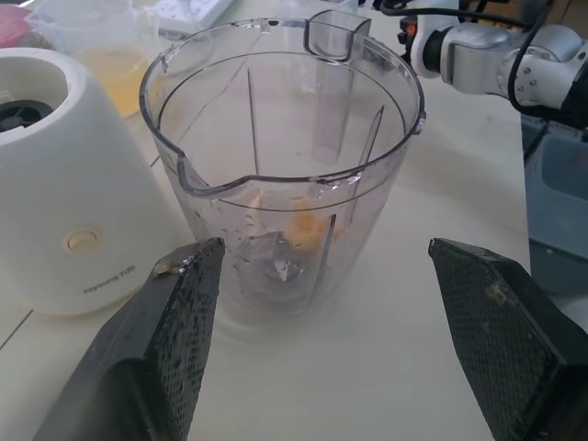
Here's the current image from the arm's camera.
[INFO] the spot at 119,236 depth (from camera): 241 mm
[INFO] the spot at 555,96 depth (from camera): 282 mm
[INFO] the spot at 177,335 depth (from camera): 64 mm
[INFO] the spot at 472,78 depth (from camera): 338 mm
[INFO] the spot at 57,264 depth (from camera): 227 mm
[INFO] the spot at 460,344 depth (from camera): 85 mm
